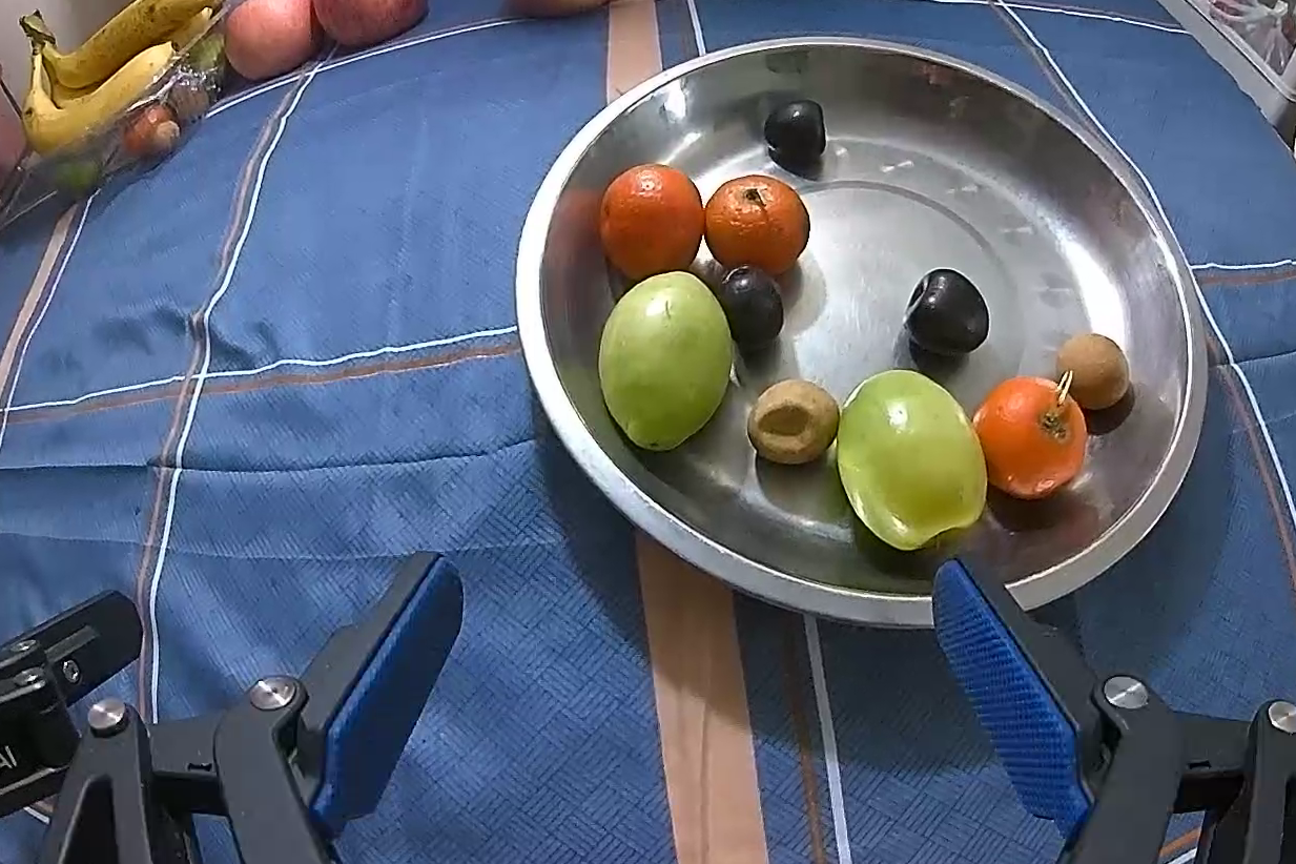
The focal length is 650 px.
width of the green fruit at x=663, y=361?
3.8 cm
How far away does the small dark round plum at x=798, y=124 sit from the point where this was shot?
24.4 cm
